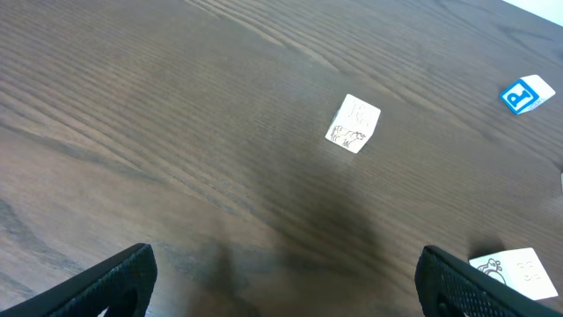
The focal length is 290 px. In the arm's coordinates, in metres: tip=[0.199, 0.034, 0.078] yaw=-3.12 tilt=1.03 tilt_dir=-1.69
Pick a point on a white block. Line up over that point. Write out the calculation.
White block: at (354, 121)
Going straight down, the gripper lands at: (248, 292)
Gap right in the image ~ 0.069 m
Gap up in the image ~ 0.118 m
Image right, in the arm's axes = (cos(yaw), sin(yaw)) = (cos(-3.12), sin(-3.12)) = (-1.000, -0.022)
Image up, in the arm's axes = (-sin(yaw), cos(yaw)) = (0.022, -1.000)
Move = gap right * image right + gap up * image up = 0.069 * (-1.000, -0.022) + 0.118 * (0.022, -1.000) = (-0.066, -0.120) m
Target = tip + move = (0.199, 0.034) + (-0.066, -0.120) = (0.133, -0.086) m
Distance to move = sqrt((-0.066)**2 + (-0.120)**2) = 0.137 m
Lined up to begin with (within 0.02 m)? 0.137 >= 0.02, so no
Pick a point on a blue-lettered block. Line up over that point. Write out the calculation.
Blue-lettered block: at (530, 91)
Going straight down, the gripper lands at: (248, 292)
Gap right in the image ~ 0.280 m
Gap up in the image ~ 0.199 m
Image right, in the arm's axes = (cos(yaw), sin(yaw)) = (cos(-3.12), sin(-3.12)) = (-1.000, -0.022)
Image up, in the arm's axes = (-sin(yaw), cos(yaw)) = (0.022, -1.000)
Move = gap right * image right + gap up * image up = 0.280 * (-1.000, -0.022) + 0.199 * (0.022, -1.000) = (-0.276, -0.205) m
Target = tip + move = (0.199, 0.034) + (-0.276, -0.205) = (-0.077, -0.171) m
Distance to move = sqrt((-0.276)**2 + (-0.205)**2) = 0.344 m
Lined up to begin with (within 0.02 m)? 0.344 >= 0.02, so no
